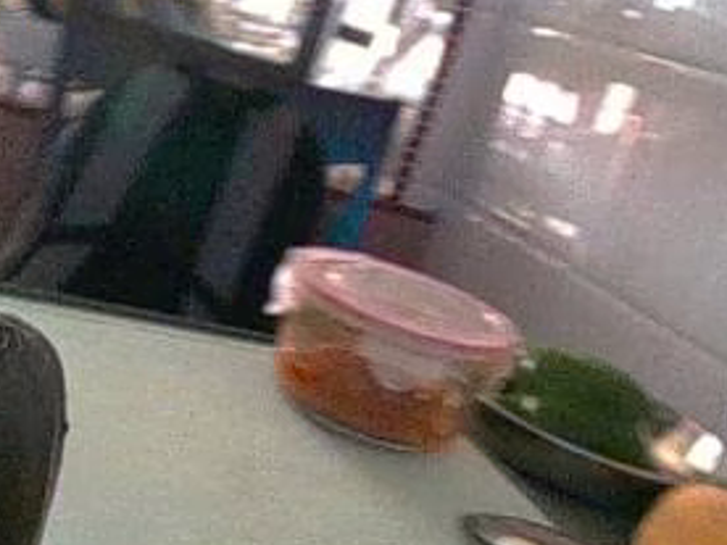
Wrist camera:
<question>closest to cam between the surface at (x=322, y=493) and the pink-lidded container seen at (x=380, y=343)?</question>
<answer>the surface at (x=322, y=493)</answer>
<question>closest to cam between the surface at (x=61, y=188) and the surface at (x=654, y=535)?</question>
<answer>the surface at (x=654, y=535)</answer>
<question>How far back from the lens is the surface at (x=314, y=343) (cm)?</question>
<answer>44.0 cm</answer>
